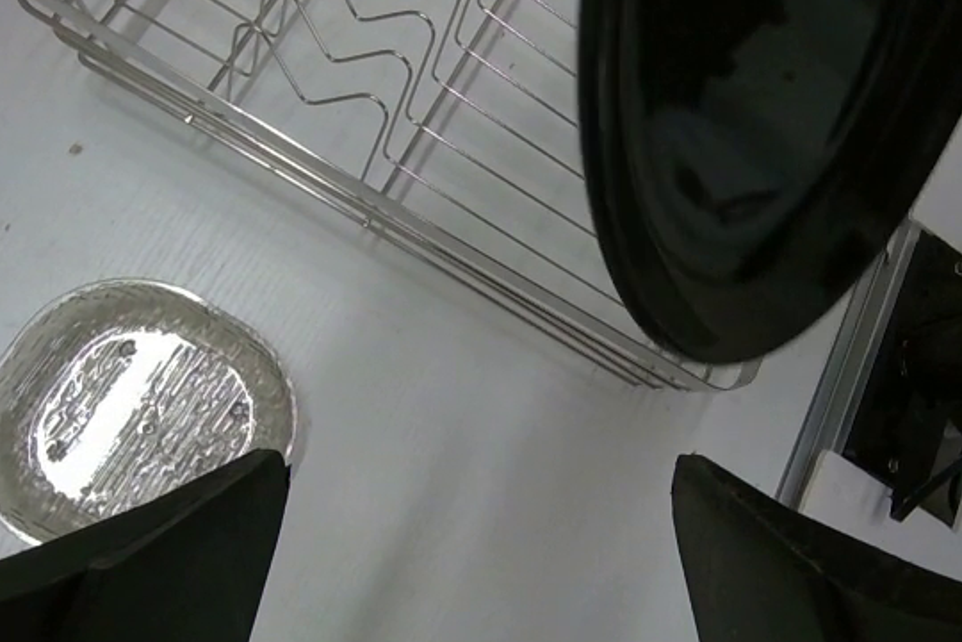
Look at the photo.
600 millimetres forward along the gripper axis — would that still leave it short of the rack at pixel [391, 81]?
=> No
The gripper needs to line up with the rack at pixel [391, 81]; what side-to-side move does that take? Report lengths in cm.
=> Left 6.5 centimetres
